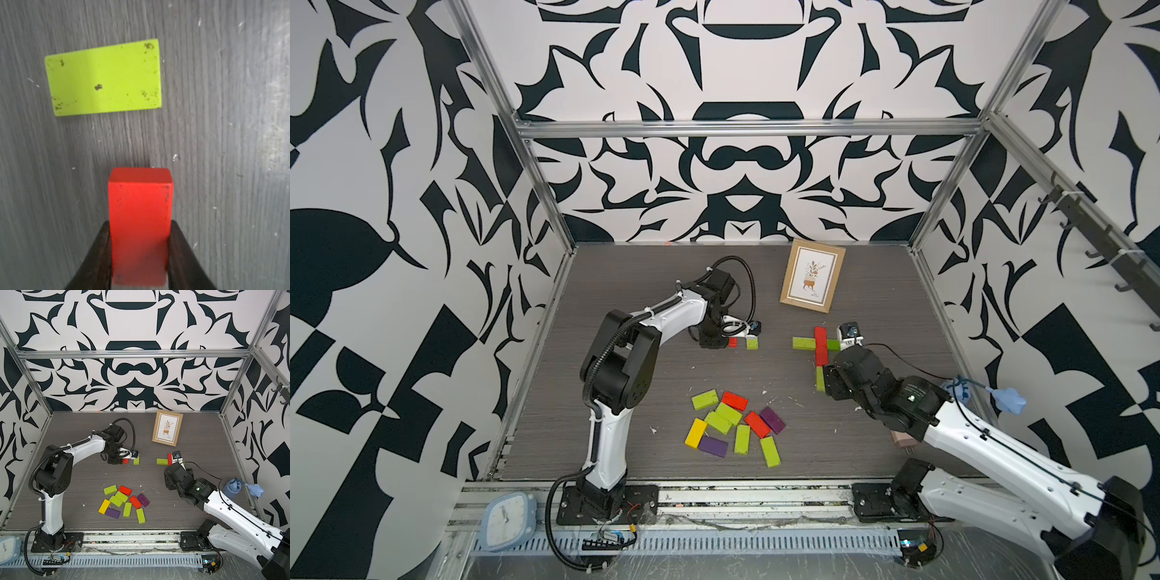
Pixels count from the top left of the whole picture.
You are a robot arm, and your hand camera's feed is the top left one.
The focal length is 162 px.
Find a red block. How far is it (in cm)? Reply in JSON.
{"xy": [139, 213], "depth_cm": 7.7}
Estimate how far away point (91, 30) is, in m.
0.09
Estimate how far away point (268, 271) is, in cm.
10.3
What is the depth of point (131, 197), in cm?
7.5
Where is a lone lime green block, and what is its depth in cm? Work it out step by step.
Pixel: (103, 77)
Edges: (49, 90), (160, 72)
Size in the image = √((160 - 49)² + (90 - 72)²) = 112 px
Actual size ≈ 5.8 cm
Depth = focal length × actual size / size in the image = 162 × 5.8 / 112 = 8.4 cm
